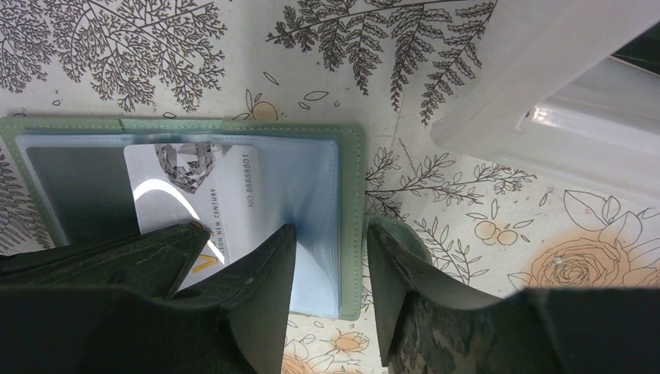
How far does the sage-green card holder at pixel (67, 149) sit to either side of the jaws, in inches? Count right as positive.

-4.4

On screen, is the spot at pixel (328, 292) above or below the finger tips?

Below.

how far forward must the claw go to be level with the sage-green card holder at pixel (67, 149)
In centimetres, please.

2.2

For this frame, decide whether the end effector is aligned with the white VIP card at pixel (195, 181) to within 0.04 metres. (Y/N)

N.

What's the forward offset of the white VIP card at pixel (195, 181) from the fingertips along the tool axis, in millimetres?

12

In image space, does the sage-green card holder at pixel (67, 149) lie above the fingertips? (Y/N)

Y.

